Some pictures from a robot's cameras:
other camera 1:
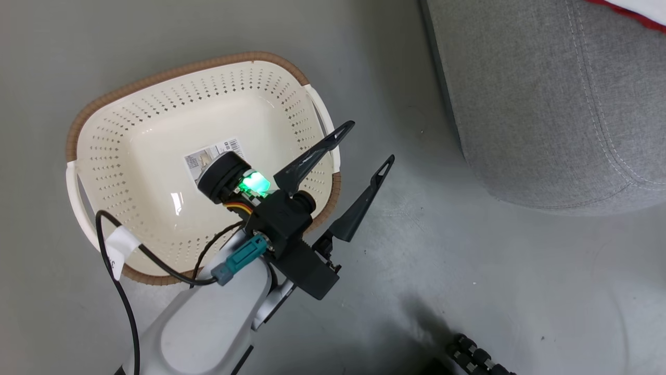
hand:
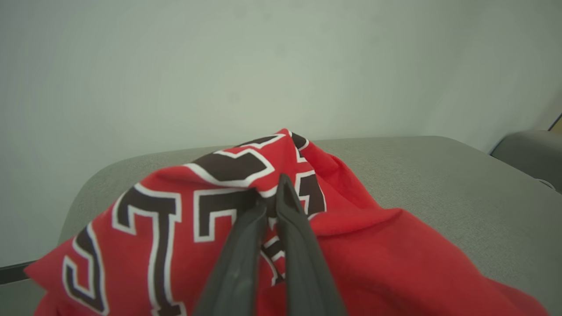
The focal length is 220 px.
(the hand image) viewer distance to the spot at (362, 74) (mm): 472
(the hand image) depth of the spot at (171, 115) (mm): 381
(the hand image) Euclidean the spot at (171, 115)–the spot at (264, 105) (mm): 172
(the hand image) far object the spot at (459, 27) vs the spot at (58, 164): spot at (459, 27)
